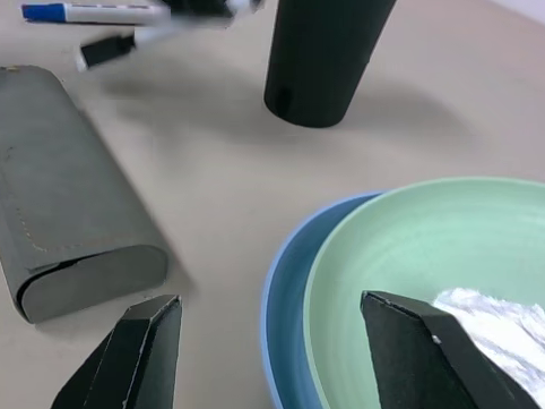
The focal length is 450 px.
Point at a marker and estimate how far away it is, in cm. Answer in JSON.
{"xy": [60, 13], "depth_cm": 22.7}
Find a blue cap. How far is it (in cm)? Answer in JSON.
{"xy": [35, 13], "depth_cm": 22.3}
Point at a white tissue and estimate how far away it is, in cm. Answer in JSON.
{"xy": [512, 333], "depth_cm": 18.7}
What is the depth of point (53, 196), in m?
0.190
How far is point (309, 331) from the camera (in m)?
0.148
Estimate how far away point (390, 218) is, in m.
0.193
